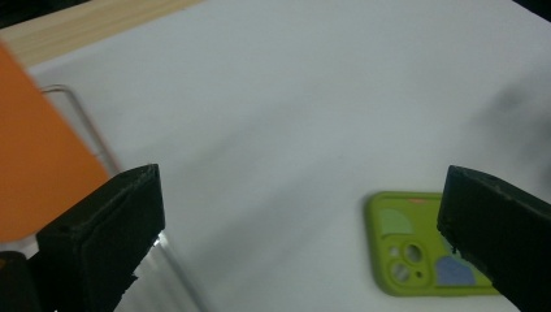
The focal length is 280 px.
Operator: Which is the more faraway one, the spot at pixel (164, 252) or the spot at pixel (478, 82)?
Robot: spot at pixel (478, 82)
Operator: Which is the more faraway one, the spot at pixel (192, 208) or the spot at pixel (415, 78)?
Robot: spot at pixel (415, 78)
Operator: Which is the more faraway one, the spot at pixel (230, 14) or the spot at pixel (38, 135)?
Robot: spot at pixel (230, 14)
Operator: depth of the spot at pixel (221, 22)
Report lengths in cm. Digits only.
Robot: 31.5
